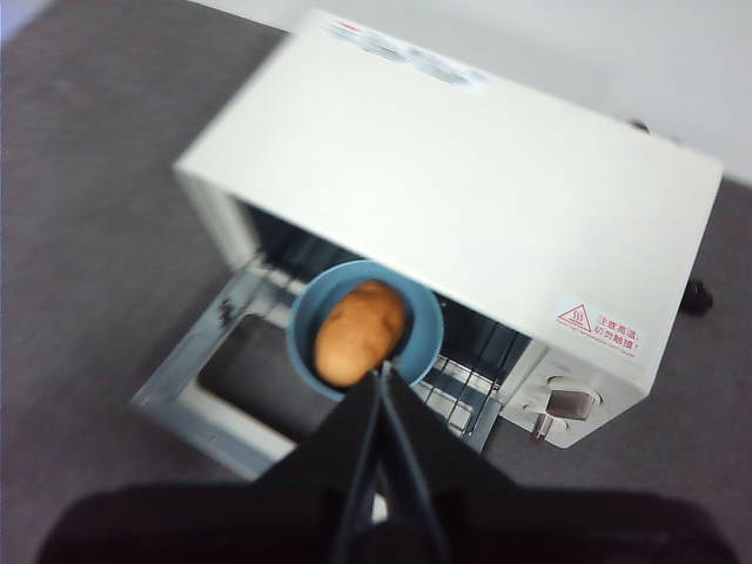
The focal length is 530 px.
1. Say whether the arm needs to shift left or right to align with the brown potato at (361, 329).
A: right
B: left
B: left
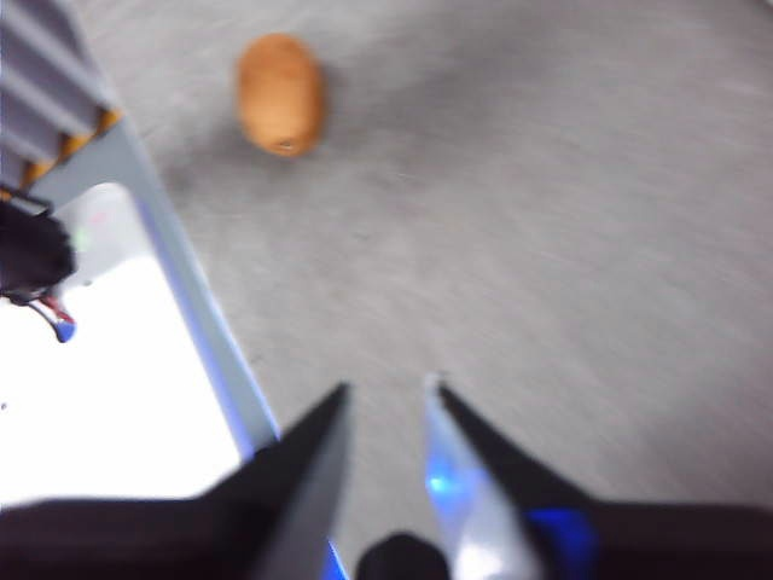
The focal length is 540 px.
2. Say whether the arm needs to shift left or right to align with the brown potato at (280, 87).
A: left
B: right
A: left
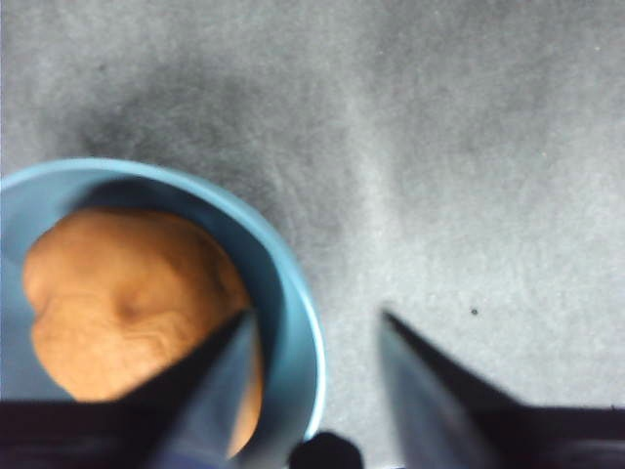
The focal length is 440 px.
3. Say whether the arm needs to shift left or right to align with the blue bowl at (40, 194).
A: left
B: right
A: left
